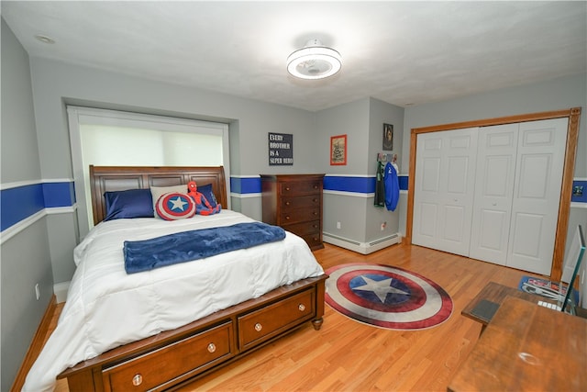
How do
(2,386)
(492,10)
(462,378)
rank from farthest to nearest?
(492,10)
(2,386)
(462,378)

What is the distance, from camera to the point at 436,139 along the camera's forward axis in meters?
3.85

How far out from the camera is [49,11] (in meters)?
1.66

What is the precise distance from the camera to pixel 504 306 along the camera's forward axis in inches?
41.6

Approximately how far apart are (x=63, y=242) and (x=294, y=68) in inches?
114

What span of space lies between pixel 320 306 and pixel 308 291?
0.21 metres

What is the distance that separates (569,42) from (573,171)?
1.56m

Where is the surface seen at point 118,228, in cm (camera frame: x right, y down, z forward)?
(-161, 30, 226)

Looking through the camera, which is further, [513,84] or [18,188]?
[513,84]

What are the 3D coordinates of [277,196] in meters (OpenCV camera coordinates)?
(-0.23, 0.01, 3.55)

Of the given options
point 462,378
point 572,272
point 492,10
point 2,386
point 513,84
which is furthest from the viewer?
point 513,84

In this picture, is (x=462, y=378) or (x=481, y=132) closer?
(x=462, y=378)

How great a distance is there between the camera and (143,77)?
111 inches

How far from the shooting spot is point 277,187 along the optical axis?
354cm

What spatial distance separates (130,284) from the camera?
133 centimetres

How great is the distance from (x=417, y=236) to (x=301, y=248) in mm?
3013

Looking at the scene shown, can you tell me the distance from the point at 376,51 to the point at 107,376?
115 inches

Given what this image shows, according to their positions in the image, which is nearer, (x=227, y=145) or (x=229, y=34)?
(x=229, y=34)

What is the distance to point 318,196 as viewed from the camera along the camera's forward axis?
13.1ft

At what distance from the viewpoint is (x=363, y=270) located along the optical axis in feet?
10.5

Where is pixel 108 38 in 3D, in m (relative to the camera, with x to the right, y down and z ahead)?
(-1.49, -1.27, 1.99)

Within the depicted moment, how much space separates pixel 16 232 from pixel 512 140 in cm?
509

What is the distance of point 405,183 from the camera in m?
4.23
